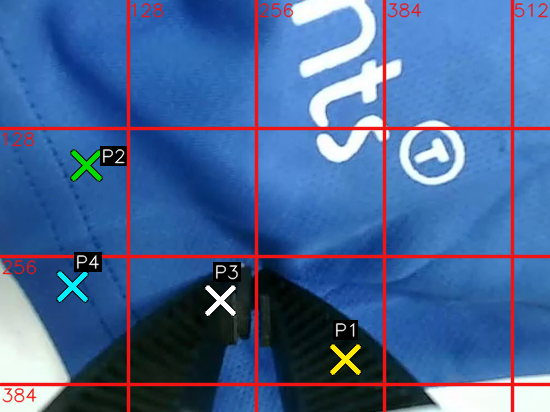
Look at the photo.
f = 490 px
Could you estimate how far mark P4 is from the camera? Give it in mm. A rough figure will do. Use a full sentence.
The estimated depth of mark P4 from the camera is 119 mm.

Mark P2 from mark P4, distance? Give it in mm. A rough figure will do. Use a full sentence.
The distance of mark P2 from mark P4 is about 31 mm.

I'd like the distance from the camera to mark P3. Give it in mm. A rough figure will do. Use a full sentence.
The camera's distance to mark P3 comes out to 111 mm.

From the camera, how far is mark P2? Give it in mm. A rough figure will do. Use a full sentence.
The distance from the camera to mark P2 is 110 mm.

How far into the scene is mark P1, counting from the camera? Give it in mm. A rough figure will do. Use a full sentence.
The picture puts mark P1 at a depth of 93 mm.

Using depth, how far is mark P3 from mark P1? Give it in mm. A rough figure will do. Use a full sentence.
Between mark P3 and mark P1, the distance is 32 mm.

